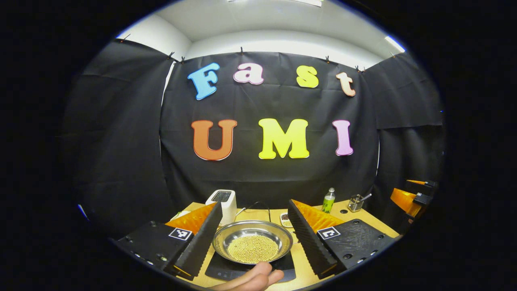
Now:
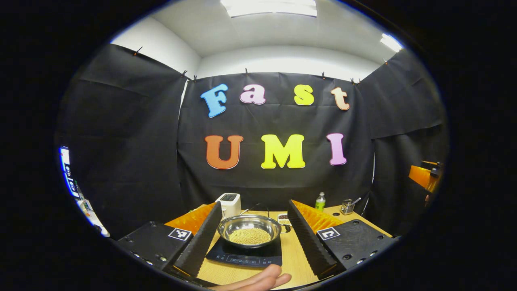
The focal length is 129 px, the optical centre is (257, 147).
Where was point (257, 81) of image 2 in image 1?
[254, 60]
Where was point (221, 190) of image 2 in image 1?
[213, 185]
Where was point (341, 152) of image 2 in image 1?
[347, 141]
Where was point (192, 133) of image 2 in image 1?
[177, 119]
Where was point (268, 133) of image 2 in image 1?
[267, 117]
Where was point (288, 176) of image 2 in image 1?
[289, 167]
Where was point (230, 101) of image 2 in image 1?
[221, 81]
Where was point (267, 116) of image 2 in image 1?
[266, 98]
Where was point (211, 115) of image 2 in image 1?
[199, 97]
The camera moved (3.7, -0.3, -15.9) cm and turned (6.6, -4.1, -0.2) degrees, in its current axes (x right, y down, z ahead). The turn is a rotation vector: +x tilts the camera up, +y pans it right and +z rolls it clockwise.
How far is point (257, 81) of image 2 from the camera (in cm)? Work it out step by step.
Same point in image 1: (254, 60)
Lens distortion: too large to triangulate
Depth: about 108.9 cm
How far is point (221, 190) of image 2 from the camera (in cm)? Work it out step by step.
Same point in image 1: (213, 185)
Lens distortion: too large to triangulate
Depth: about 93.9 cm
